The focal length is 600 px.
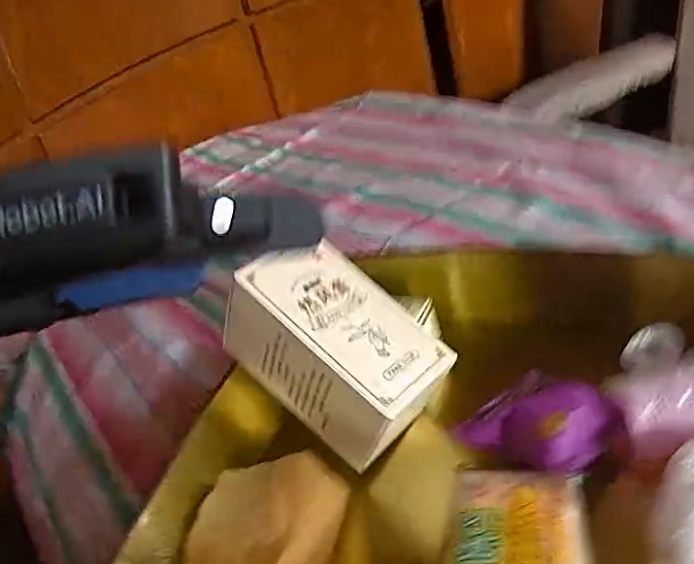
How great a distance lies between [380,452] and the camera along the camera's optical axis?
0.282 metres

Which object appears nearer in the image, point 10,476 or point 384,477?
point 384,477

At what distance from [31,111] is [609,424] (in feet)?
2.780

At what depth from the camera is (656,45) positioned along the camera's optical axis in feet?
2.891

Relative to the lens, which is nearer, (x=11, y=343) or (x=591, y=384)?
(x=591, y=384)

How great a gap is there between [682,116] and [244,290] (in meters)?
0.939

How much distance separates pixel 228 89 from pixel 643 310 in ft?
2.754

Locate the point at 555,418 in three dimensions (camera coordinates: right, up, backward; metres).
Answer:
(0.085, -0.055, -0.228)

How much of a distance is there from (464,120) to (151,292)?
0.509 m

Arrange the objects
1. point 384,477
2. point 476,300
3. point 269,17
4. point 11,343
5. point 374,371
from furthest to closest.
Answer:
point 269,17
point 11,343
point 476,300
point 384,477
point 374,371

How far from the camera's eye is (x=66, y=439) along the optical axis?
1.261 feet

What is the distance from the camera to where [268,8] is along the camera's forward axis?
0.960 meters

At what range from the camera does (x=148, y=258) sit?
11.1cm

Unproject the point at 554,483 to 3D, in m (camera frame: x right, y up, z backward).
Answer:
(0.077, -0.075, -0.204)

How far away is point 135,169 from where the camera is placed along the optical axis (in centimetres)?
10.7

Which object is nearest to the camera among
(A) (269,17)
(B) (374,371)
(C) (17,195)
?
(C) (17,195)

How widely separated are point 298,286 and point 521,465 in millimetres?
124

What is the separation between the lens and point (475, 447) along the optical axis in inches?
10.46

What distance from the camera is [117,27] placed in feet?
2.656

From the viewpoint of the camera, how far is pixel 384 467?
0.897 feet

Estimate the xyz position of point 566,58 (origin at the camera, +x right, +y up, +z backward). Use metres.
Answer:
(0.475, 0.553, -1.284)

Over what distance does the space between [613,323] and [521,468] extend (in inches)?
4.61

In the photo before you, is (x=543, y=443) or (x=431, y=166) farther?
(x=431, y=166)
